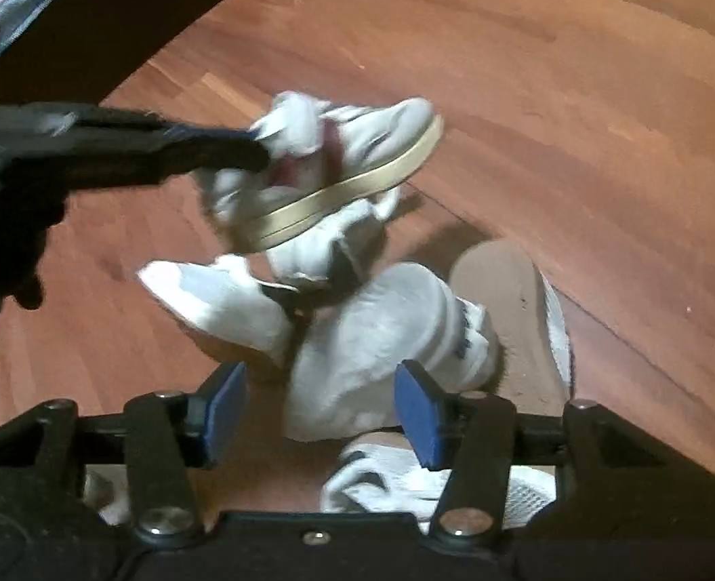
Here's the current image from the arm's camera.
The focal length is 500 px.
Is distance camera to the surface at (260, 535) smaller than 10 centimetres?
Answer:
Yep
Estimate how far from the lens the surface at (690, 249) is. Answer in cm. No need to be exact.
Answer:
About 33 centimetres
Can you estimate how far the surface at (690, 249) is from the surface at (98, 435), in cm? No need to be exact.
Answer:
About 39 centimetres
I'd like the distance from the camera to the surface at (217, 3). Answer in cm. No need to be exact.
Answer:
About 85 centimetres
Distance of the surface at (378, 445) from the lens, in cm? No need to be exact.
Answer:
About 29 centimetres
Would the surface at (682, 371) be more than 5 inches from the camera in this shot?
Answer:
Yep
